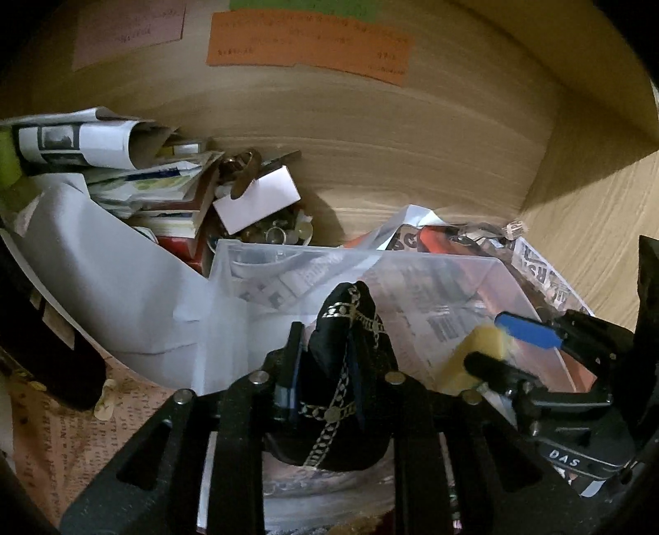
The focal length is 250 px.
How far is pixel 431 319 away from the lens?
0.787 feet

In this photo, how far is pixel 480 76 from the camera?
0.207 metres

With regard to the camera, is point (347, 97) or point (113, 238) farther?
point (347, 97)

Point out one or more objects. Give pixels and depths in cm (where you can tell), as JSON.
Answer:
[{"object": "white box", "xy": [258, 198], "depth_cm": 20.4}, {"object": "clear plastic bin", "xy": [231, 264]}, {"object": "sponge", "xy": [483, 341], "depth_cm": 14.4}, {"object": "dark bottle", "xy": [45, 350]}]

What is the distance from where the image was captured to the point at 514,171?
0.319 metres

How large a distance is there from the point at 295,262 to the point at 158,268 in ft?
0.343

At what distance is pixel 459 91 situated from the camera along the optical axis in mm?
223

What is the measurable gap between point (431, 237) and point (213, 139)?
32.8 cm

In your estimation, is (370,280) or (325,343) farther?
(370,280)

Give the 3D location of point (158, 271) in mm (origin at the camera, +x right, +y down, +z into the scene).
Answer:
(-127, 4, 157)

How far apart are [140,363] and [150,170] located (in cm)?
14.1

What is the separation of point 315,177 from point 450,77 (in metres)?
0.210

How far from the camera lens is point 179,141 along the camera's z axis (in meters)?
0.184

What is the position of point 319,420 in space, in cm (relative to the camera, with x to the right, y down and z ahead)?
(-0.4, 6.3, 9.0)

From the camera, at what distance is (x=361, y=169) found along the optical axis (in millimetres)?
283

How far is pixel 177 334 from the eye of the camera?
17.2cm

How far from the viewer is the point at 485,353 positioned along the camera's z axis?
134 millimetres

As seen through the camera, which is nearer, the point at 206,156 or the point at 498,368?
the point at 498,368
